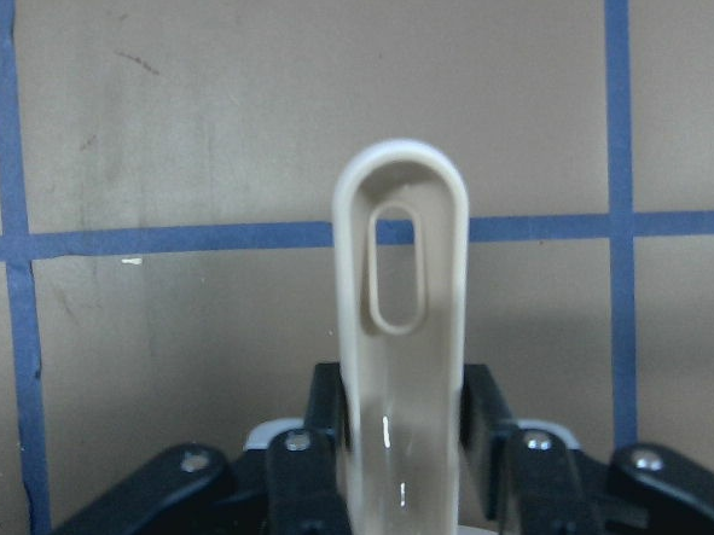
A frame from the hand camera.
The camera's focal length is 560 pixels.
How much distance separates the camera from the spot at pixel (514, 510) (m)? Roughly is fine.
about 0.09 m
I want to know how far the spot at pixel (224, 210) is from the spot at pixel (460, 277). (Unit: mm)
about 114 mm
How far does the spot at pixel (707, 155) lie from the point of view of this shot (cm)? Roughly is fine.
about 23 cm
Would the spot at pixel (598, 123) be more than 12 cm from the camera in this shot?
yep
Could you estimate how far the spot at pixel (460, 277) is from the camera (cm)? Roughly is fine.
about 14 cm
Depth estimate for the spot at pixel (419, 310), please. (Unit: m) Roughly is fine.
about 0.15 m
